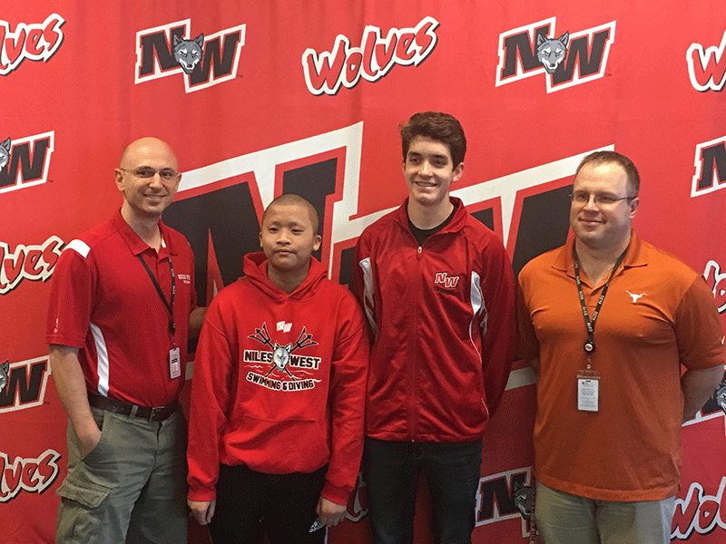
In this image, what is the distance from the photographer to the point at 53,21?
2342 mm

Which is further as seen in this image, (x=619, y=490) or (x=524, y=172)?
(x=524, y=172)

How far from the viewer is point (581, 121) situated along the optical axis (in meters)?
2.31

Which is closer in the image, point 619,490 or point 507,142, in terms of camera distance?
point 619,490

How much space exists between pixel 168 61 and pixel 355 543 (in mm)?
2215

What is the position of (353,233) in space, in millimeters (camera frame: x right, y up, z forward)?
(-41, 165, 2363)

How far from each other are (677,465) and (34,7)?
3043 mm

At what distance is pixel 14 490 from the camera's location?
238cm

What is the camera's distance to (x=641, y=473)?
1.78 m

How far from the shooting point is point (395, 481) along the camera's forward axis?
202cm

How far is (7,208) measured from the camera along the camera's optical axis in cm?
235

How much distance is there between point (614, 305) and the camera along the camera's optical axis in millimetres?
1796

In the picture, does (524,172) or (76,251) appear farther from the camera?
(524,172)

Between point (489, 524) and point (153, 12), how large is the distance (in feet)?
8.62

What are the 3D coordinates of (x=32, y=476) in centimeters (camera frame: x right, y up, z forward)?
(-142, -88, 238)

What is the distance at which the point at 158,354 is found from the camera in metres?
1.95

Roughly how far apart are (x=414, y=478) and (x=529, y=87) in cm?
164

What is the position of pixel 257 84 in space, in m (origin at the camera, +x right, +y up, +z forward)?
(-0.45, 0.80, 2.37)

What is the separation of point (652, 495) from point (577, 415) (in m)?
0.33

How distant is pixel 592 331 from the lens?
5.95 ft

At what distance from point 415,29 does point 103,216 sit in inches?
60.7
